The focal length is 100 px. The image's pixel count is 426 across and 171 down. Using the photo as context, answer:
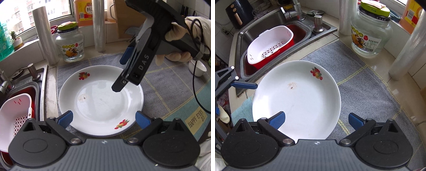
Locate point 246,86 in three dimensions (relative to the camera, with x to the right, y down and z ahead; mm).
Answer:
(-139, -7, 156)

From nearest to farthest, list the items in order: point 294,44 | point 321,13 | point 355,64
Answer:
point 355,64 → point 294,44 → point 321,13

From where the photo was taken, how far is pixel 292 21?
1.256 feet

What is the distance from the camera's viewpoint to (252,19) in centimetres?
55.5

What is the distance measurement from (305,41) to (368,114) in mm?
275

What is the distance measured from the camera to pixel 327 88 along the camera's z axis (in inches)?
7.57

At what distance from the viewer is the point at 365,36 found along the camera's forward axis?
183mm

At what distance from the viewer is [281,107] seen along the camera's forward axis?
190 millimetres

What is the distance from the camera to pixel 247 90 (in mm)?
261

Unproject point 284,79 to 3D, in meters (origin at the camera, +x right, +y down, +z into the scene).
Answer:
(-0.074, -0.024, 0.218)

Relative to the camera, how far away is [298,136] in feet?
0.522

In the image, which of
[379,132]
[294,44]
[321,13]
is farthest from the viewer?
[321,13]

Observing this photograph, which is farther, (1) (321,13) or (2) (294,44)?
(1) (321,13)

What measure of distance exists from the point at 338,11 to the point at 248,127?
46.4 centimetres

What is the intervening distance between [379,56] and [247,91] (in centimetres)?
43.4

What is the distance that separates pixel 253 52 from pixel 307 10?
376 mm

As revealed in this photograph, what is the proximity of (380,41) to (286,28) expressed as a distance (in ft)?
1.182

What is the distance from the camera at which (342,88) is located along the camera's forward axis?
21.7cm

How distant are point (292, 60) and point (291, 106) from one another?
0.144 metres

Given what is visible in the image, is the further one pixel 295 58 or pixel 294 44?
pixel 294 44

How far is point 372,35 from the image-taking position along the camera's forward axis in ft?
0.559

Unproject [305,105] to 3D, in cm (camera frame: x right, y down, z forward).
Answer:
(-2.5, 3.1, 20.1)

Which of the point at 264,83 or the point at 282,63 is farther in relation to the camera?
the point at 282,63
